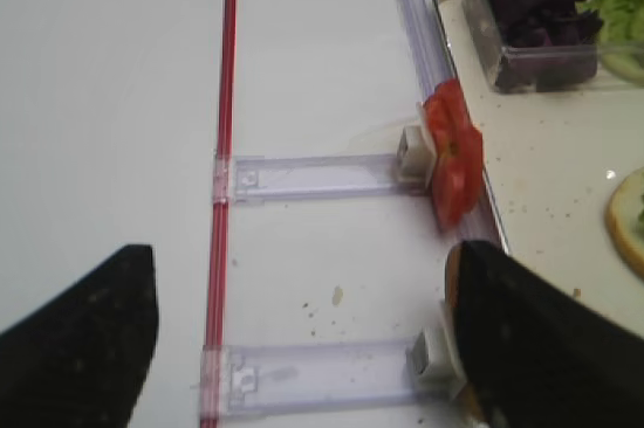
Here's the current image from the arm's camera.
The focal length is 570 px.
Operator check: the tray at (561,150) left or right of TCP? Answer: Right.
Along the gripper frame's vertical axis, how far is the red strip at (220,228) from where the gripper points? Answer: Down: 4.9in.
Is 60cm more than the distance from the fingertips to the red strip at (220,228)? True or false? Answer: True.
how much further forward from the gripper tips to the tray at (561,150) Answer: 11.8in.
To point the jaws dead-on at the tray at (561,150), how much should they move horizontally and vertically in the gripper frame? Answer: Right: 7.7in / down: 3.5in.
